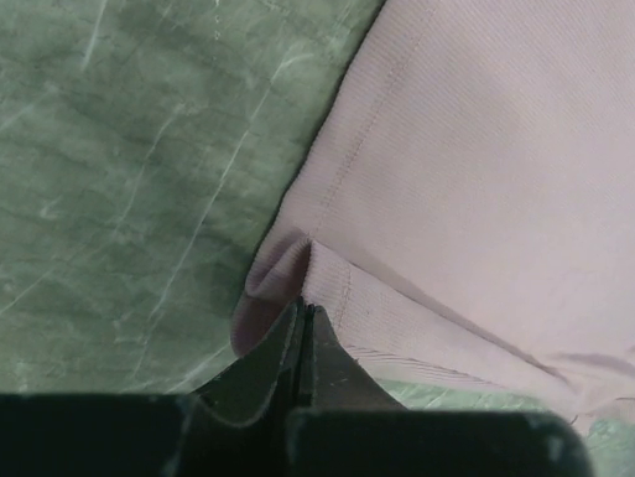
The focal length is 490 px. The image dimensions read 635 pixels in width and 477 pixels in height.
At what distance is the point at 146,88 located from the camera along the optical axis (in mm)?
131

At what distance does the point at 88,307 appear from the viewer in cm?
15.2

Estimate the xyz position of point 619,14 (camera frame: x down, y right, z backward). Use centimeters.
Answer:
(-9.0, 12.1, -19.3)

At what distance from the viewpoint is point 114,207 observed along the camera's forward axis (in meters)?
0.14

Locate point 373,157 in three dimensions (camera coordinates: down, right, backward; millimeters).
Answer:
(-28, 20, -173)

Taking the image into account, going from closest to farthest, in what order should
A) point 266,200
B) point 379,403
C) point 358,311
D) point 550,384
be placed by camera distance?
1. point 379,403
2. point 266,200
3. point 358,311
4. point 550,384

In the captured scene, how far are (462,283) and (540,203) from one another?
5.3cm

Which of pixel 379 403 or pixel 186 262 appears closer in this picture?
pixel 379 403

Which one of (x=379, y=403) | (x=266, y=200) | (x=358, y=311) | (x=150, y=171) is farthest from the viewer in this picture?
(x=358, y=311)

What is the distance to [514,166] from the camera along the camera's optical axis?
207mm

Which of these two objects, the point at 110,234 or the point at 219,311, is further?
the point at 219,311

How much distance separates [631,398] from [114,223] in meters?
0.43

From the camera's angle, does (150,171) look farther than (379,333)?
No

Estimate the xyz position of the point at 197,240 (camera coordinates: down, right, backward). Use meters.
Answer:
(0.001, -0.039, -0.158)

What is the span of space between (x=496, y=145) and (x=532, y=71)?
3.0cm

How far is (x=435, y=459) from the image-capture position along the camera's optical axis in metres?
0.03

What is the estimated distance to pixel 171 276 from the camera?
0.525ft

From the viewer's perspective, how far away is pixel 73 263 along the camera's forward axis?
14.4 centimetres

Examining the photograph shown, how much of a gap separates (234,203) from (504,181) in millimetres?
120

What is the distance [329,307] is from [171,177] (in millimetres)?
76

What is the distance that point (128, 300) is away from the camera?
0.515ft

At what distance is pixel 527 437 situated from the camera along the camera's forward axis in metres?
0.03

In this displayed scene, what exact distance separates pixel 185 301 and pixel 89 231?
4.0cm
